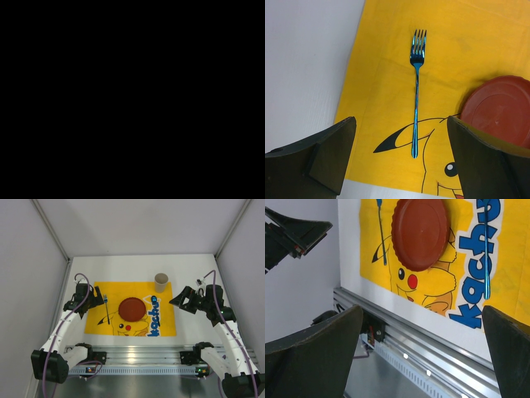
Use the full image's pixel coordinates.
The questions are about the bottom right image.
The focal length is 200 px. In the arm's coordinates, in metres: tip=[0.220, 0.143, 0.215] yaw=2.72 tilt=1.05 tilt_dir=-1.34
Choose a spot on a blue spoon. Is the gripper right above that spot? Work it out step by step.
Blue spoon: pixel (486, 243)
Spot straight below the gripper: (525, 285)
Offset right in the picture ≈ -0.063 m
Offset up in the picture ≈ 0.063 m
Picture right, in the arm's axes = (cos(yaw), sin(yaw)) = (cos(2.72), sin(2.72)) = (-0.912, 0.409)
Picture up, in the arm's axes = (-sin(yaw), cos(yaw)) = (-0.409, -0.912)
Move = offset right · picture right + offset up · picture up = -0.063 · (-0.912, 0.409) + 0.063 · (-0.409, -0.912) = (0.032, -0.083) m
New position = tip + move = (0.220, 0.143) + (0.032, -0.083) = (0.252, 0.060) m
Distance to move = √(0.032² + (-0.083)²) = 0.089 m
Lined up (within 0.02 m)? 0.089 ≥ 0.02, so no
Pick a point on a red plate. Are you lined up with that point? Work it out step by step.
Red plate: pixel (420, 227)
Spot straight below the gripper: (525, 285)
Offset right in the picture ≈ -0.217 m
Offset up in the picture ≈ 0.102 m
Picture right, in the arm's axes = (cos(yaw), sin(yaw)) = (cos(2.72), sin(2.72)) = (-0.912, 0.409)
Picture up, in the arm's axes = (-sin(yaw), cos(yaw)) = (-0.409, -0.912)
Move = offset right · picture right + offset up · picture up = -0.217 · (-0.912, 0.409) + 0.102 · (-0.409, -0.912) = (0.156, -0.182) m
New position = tip + move = (0.220, 0.143) + (0.156, -0.182) = (0.376, -0.039) m
Distance to move = √(0.156² + (-0.182)²) = 0.240 m
Lined up (within 0.02 m)? 0.240 ≥ 0.02, so no
